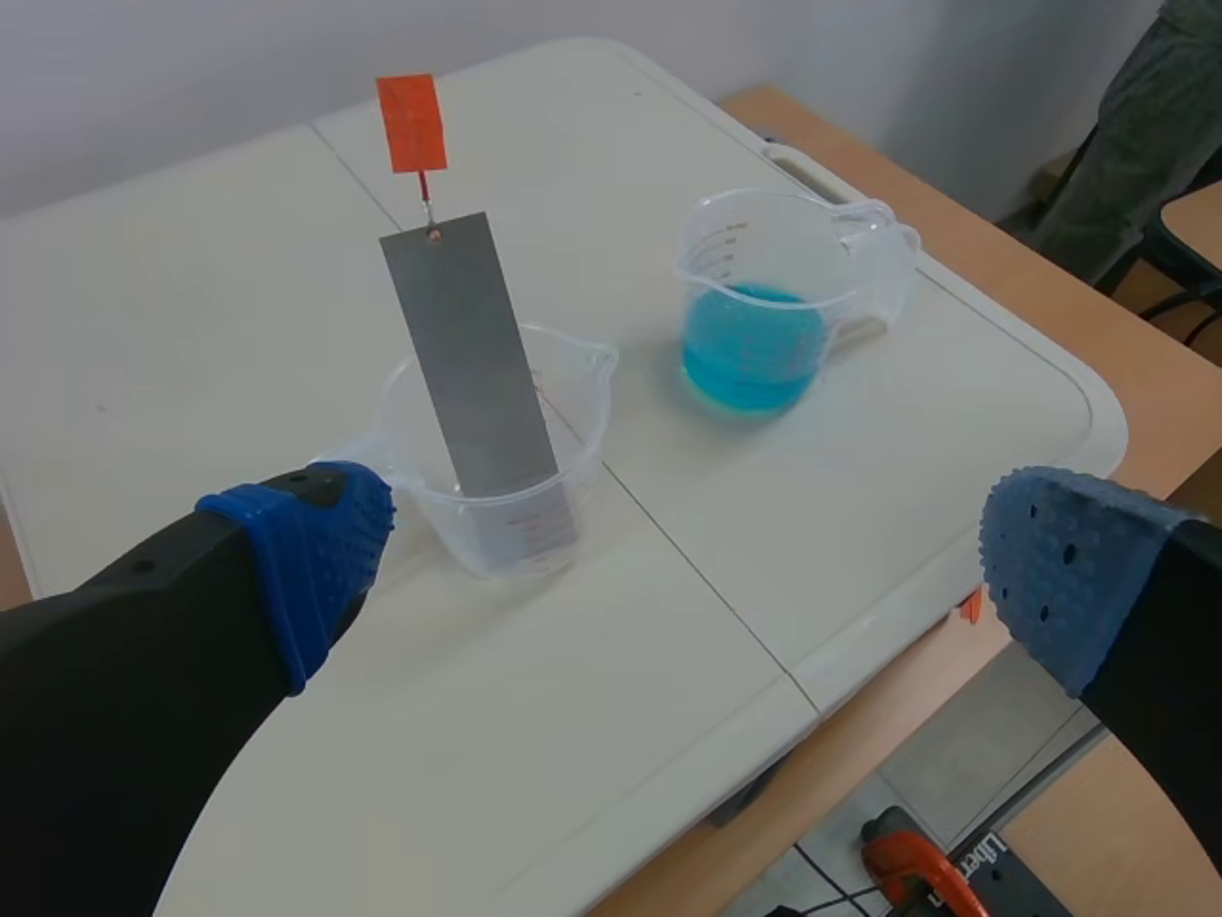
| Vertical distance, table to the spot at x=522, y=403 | 2.6 inches. |
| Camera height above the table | 12.5 inches. |
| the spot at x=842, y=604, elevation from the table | 0.0 inches. |
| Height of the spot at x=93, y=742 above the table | 9.8 inches. |
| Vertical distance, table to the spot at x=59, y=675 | 10.1 inches. |
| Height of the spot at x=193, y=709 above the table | 9.4 inches. |
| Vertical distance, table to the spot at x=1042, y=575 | 9.2 inches. |
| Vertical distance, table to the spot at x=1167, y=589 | 9.8 inches. |
